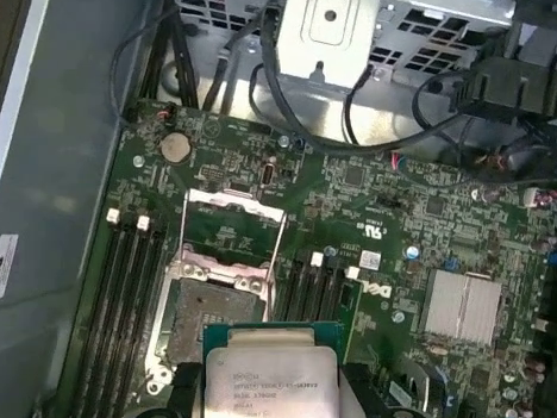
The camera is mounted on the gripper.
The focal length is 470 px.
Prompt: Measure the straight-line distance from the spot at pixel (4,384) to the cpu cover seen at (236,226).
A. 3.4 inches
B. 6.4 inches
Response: B

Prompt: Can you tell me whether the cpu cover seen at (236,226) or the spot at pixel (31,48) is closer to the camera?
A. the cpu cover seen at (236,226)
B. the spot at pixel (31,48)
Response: B

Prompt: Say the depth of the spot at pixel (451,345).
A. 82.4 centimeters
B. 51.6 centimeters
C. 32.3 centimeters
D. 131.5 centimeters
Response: C

